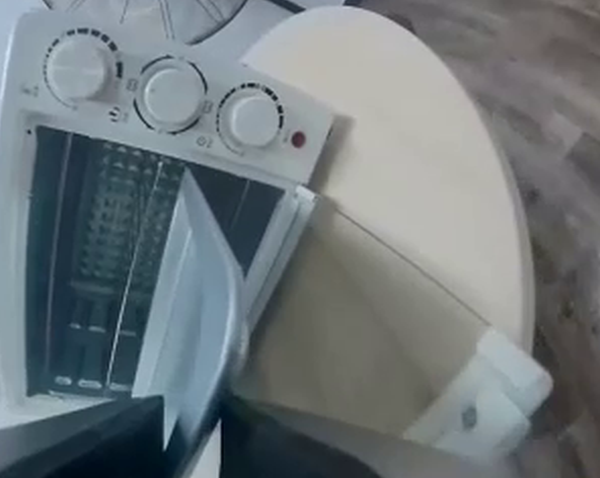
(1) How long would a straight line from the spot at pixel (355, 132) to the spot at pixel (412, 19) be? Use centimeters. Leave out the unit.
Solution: 136.8
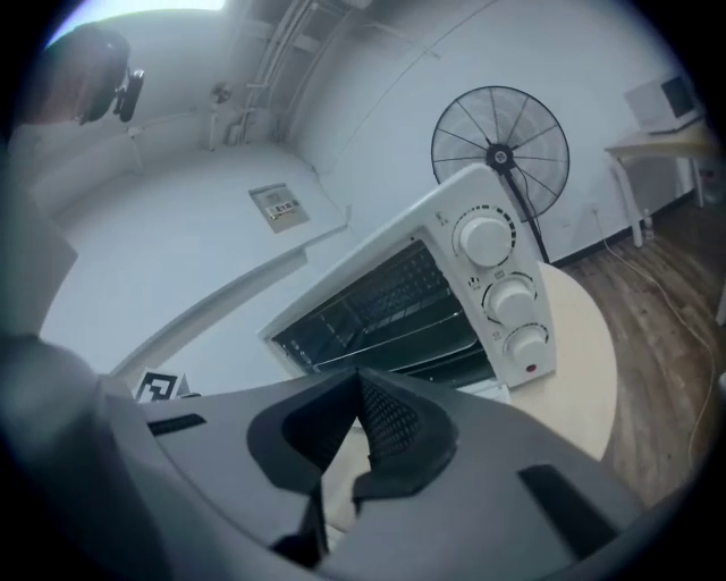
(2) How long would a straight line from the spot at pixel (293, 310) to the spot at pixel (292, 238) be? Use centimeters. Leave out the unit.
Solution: 148.8
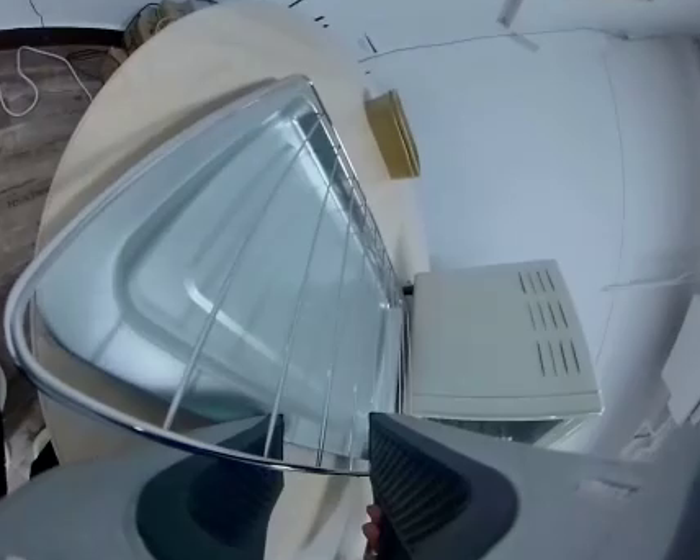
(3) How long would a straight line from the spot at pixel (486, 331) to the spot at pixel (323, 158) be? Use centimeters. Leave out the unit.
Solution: 30.4
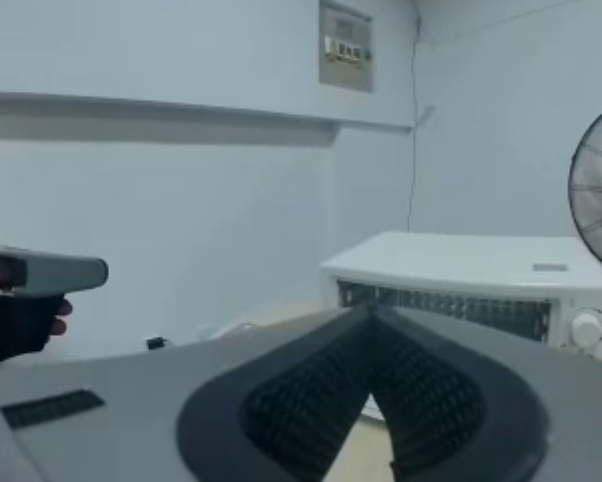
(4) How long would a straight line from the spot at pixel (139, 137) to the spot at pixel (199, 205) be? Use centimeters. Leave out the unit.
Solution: 42.2
